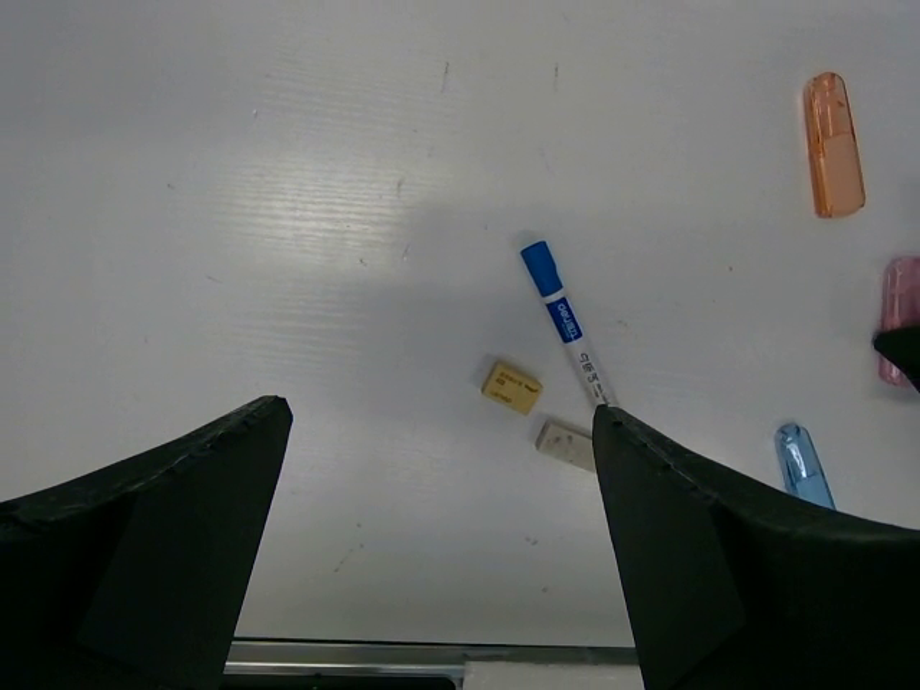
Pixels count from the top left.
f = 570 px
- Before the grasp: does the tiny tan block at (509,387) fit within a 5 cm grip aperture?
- Yes.
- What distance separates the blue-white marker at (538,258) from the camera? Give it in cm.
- In this image, the depth of the blue-white marker at (538,258) is roughly 33.8 cm.
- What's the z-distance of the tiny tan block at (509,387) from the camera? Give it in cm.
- From where the picture was taken, the tiny tan block at (509,387) is about 35.2 cm away.
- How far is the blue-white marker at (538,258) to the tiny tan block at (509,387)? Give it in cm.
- The distance from the blue-white marker at (538,258) to the tiny tan block at (509,387) is 8.1 cm.
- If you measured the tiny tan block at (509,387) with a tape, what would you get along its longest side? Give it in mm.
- Measured along its longest side, the tiny tan block at (509,387) is about 33 mm.
